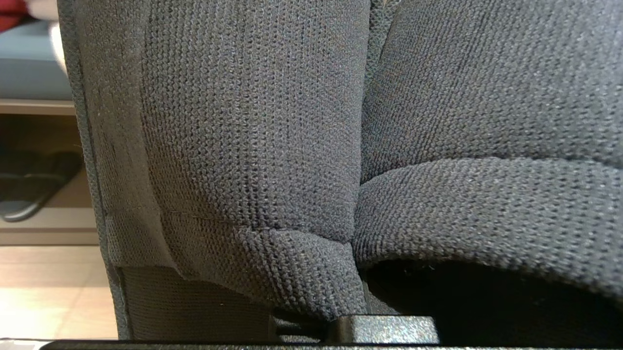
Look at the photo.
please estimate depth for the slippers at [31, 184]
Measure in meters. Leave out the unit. 0.851
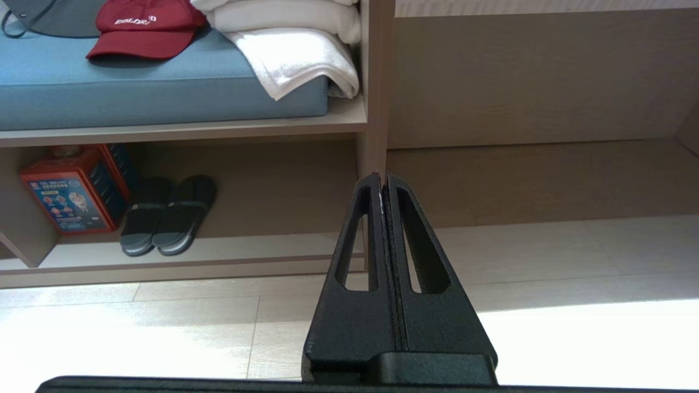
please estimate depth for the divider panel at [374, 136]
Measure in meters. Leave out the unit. 0.643
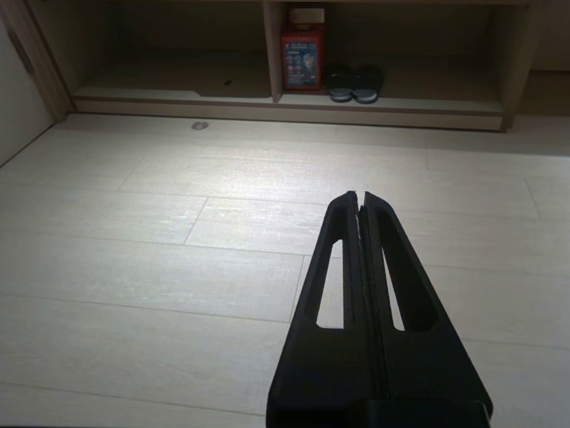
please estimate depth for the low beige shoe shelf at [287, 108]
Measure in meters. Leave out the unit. 1.471
